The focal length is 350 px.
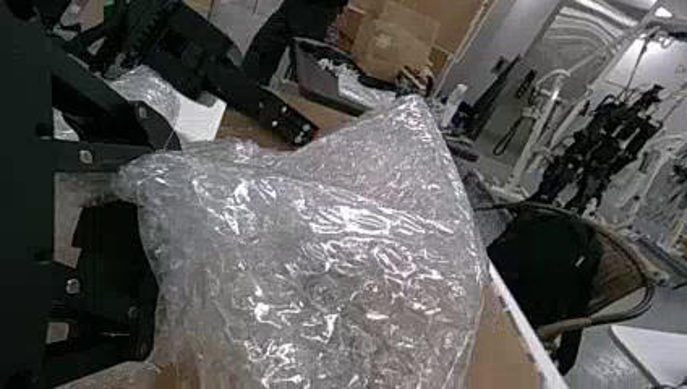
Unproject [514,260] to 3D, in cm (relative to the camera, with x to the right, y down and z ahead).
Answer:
(56.5, 23.0, 119.7)

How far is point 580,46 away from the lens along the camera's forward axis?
4062mm

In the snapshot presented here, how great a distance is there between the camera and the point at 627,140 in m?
2.54

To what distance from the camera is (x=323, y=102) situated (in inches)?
45.35

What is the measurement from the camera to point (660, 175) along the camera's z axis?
3837 millimetres

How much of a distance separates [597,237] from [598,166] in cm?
190.4

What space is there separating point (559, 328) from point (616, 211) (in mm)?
4016

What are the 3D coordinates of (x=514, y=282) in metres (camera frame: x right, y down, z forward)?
(0.554, 0.302, 1.173)

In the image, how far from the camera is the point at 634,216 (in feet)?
12.87

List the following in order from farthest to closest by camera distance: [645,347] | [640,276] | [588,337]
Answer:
1. [588,337]
2. [640,276]
3. [645,347]

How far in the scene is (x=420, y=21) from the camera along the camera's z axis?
5.267ft

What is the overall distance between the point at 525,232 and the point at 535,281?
0.18 meters

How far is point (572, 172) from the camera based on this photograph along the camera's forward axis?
2.55 metres

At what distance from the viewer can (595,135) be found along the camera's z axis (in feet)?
8.03

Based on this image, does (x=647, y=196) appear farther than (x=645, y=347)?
Yes

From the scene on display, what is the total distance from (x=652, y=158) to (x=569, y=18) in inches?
70.81

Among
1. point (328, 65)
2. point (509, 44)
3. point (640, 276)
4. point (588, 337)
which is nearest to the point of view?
point (640, 276)

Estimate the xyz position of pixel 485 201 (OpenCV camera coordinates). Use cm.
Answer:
(117.3, 7.7, 302.5)

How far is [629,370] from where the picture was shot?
1957 mm

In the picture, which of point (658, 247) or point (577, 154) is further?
point (658, 247)

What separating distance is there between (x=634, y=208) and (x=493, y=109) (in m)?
1.91

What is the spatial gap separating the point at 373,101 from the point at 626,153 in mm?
2339
